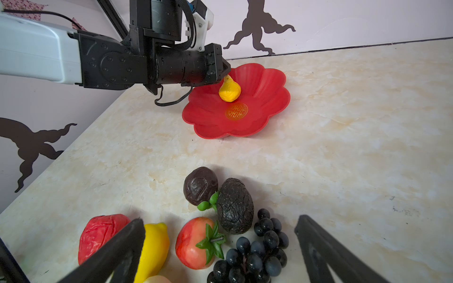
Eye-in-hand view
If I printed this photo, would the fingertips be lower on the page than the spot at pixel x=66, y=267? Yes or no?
no
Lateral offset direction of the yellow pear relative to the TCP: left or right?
right
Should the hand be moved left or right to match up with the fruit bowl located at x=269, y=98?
right
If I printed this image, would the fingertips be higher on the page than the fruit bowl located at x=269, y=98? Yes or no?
no
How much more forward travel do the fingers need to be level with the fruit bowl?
32.3 cm
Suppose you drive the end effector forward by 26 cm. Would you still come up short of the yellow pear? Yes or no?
yes
